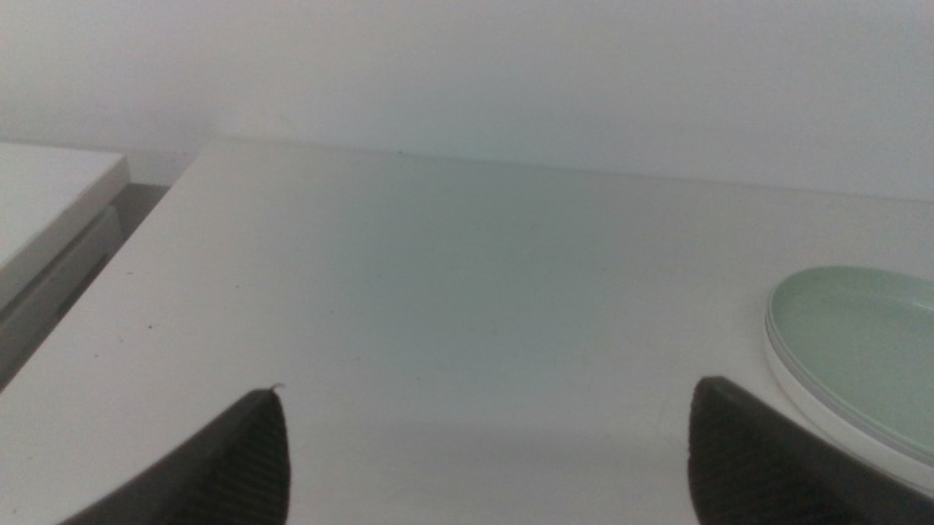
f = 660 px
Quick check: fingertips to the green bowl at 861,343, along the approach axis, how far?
around 29.0 centimetres
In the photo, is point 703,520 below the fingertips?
yes
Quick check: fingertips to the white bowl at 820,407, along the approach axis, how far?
around 20.8 centimetres
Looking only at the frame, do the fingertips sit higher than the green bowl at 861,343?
no
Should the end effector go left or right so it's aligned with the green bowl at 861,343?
right
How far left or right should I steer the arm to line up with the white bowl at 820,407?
18.8 centimetres right
